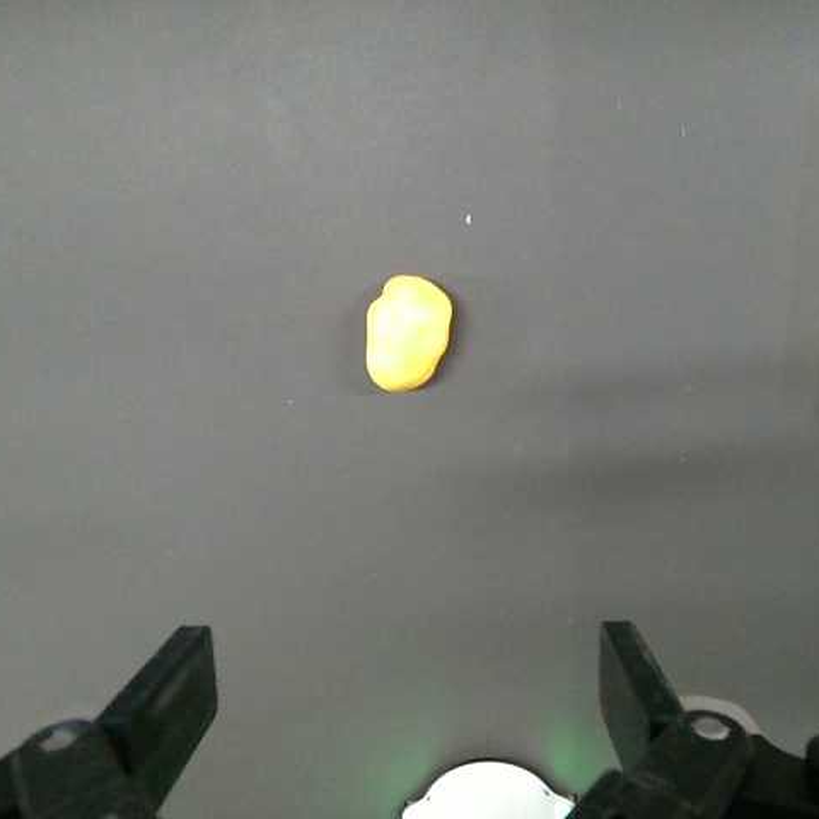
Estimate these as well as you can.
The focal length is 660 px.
In the image, to point at the potato, up or down for the end effector?
up
How far past the fingertips, in the pointing direction, is the potato?
34.4cm
sideways move needed to align with the potato?
left by 2.2cm
